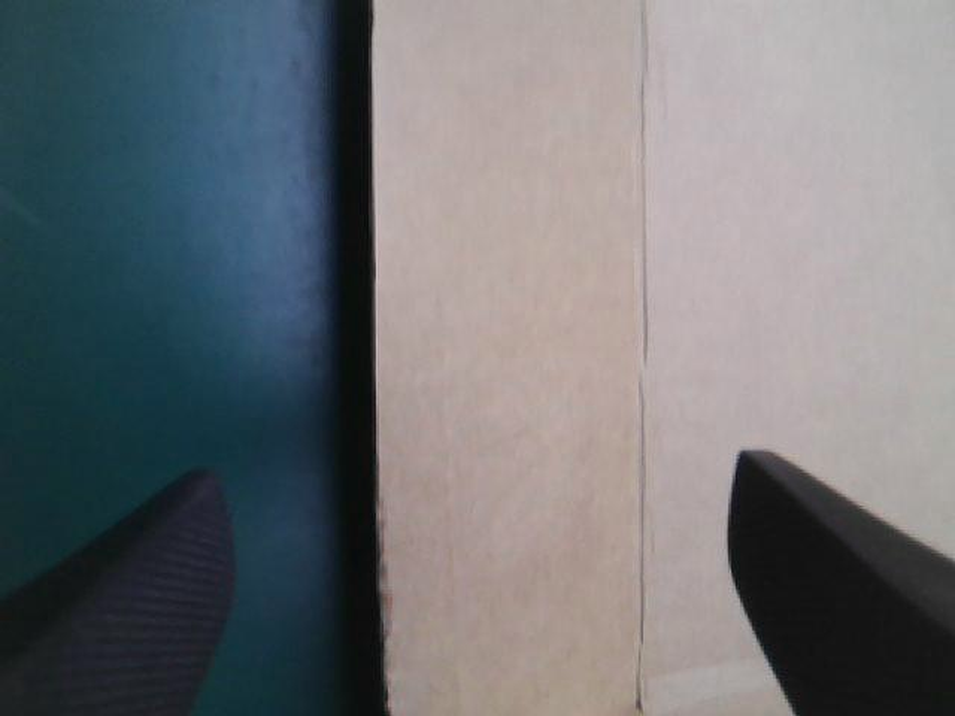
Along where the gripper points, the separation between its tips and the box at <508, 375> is 10.4 centimetres.
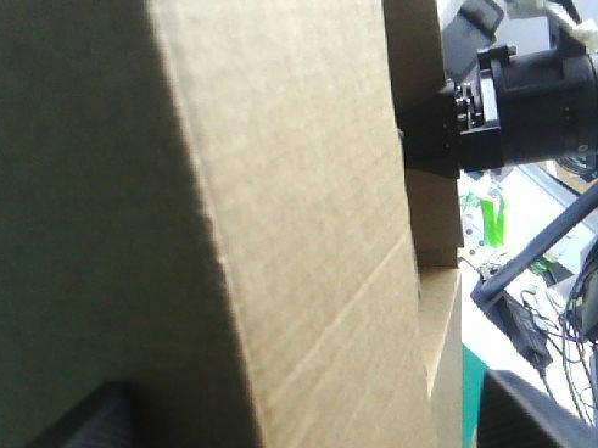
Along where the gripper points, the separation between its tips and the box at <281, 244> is 1.2 centimetres.
